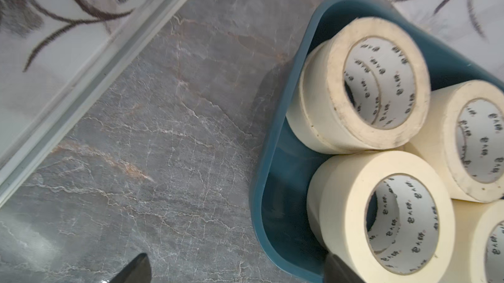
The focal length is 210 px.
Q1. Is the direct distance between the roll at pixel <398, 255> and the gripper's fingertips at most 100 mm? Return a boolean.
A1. False

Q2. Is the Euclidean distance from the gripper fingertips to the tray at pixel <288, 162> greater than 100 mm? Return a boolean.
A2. True

